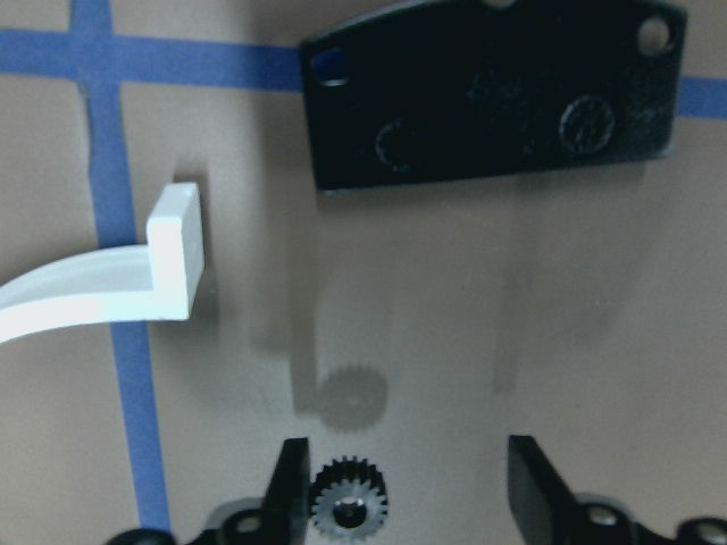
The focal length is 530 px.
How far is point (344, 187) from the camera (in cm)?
12.6
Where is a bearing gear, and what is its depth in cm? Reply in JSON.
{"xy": [349, 509], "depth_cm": 15.0}
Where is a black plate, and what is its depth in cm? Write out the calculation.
Pixel: (490, 97)
Endpoints: (304, 104), (680, 68)
Apparent span = √((680 − 304)² + (104 − 68)²) = 378 px
Physical span ≈ 8.8 cm
Distance from the camera = focal length × physical span ÷ apparent span = 530 × 8.8 ÷ 378 = 12.3 cm
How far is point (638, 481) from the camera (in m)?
0.192
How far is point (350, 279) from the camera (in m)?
0.148
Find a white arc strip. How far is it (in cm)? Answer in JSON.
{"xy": [113, 279], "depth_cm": 12.3}
